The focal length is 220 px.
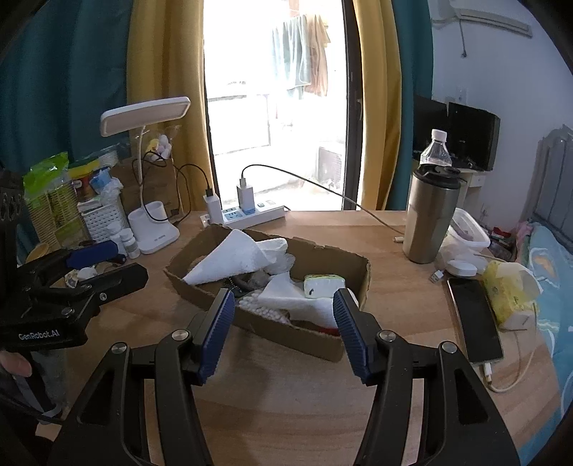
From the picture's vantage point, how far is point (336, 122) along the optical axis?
1492mm

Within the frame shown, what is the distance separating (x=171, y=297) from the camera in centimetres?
31.7

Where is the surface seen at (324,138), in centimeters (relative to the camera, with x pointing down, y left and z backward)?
(-76.4, -33.3, -163.4)

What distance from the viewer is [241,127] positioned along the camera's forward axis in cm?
173.1

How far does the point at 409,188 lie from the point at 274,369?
1.169 metres

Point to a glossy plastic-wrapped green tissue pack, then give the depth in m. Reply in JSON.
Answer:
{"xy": [324, 286], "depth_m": 0.243}

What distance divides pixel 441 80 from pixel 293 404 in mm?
2237

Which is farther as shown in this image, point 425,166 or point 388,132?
point 388,132

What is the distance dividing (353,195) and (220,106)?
1.321 meters

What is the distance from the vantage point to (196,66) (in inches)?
16.99

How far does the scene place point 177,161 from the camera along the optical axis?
566 mm

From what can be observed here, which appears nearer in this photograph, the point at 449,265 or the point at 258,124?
the point at 449,265

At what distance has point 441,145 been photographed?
1.075 ft

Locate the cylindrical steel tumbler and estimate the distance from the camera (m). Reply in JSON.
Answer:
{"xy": [428, 219], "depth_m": 0.299}

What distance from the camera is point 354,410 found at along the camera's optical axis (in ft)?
0.550

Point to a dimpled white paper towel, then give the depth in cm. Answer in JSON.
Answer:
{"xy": [233, 260], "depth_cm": 27.1}

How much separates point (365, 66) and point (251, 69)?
44.29 inches

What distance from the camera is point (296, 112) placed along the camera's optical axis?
1550mm

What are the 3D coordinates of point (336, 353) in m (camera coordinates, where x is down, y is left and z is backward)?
(0.124, -0.055, -0.203)

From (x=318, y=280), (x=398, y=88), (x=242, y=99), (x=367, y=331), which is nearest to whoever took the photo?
(x=367, y=331)
